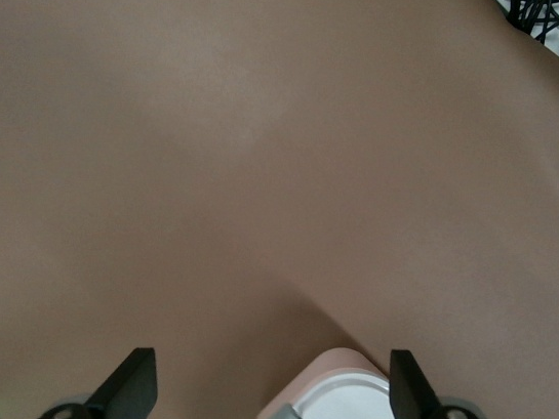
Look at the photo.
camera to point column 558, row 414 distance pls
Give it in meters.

0.519

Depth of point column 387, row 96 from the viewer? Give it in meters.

0.523

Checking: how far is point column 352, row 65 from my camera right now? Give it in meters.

0.525

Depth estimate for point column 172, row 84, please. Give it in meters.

0.544

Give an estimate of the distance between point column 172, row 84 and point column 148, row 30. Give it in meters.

0.079

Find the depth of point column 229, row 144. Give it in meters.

0.540

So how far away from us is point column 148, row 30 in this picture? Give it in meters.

0.543

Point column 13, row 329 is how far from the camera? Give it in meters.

0.570

